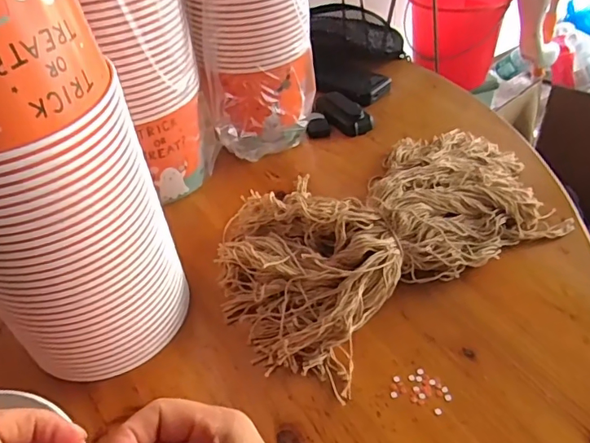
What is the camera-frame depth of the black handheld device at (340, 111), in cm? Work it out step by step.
Edge pixels: (318, 94), (368, 131)
Actual span across the view ≈ 9.8 cm
Apparent span = sqrt((368 - 318)^2 + (131 - 94)^2) = 62 px
Focal length ≈ 480 px
Distance = focal length * actual span / apparent span = 480 * 9.8 / 62 = 75.9 cm
